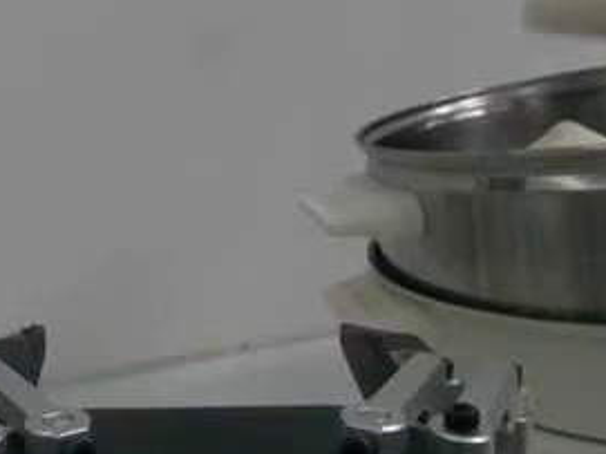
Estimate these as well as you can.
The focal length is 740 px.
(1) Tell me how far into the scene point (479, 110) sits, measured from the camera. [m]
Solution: around 0.53 metres
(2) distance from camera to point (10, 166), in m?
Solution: around 0.64 metres
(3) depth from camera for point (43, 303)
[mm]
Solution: around 670 millimetres
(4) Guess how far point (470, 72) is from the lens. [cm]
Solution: around 71 centimetres
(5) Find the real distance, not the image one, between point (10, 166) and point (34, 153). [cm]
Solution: around 3 centimetres
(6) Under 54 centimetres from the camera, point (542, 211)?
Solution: yes
